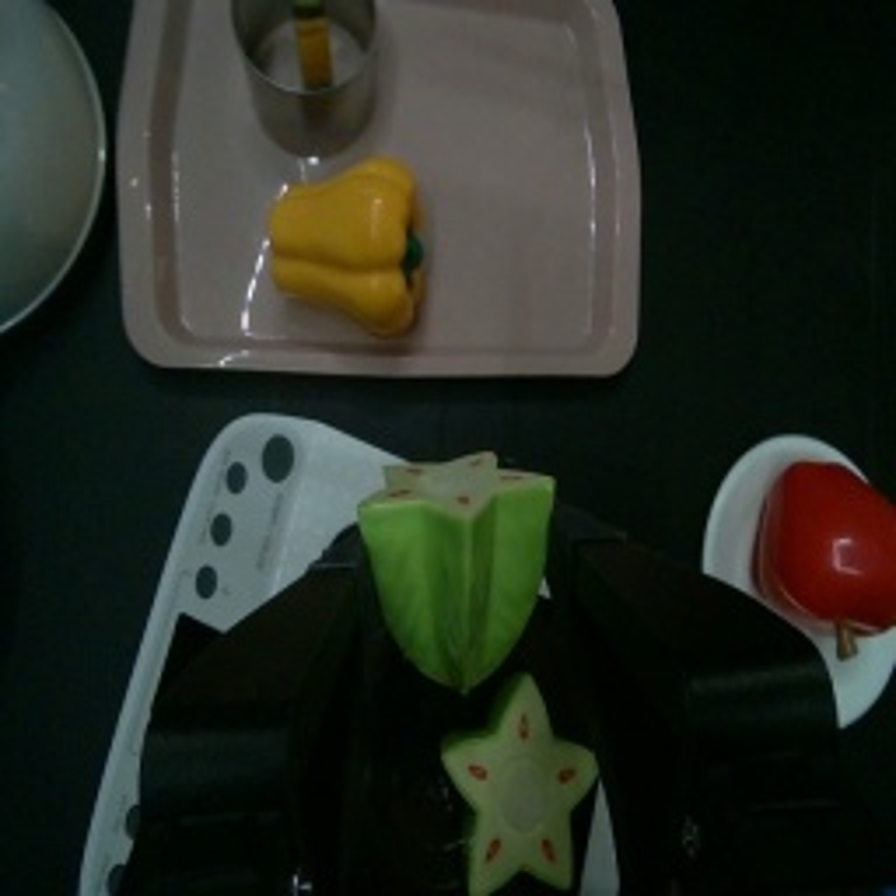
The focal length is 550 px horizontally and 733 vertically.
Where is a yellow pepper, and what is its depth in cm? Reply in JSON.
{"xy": [351, 239], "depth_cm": 20.7}
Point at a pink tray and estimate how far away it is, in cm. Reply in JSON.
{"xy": [516, 127], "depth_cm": 26.8}
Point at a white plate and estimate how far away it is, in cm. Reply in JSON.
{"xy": [733, 526], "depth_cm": 25.5}
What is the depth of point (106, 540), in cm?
22.7
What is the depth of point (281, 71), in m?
0.252
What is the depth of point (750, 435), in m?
0.273
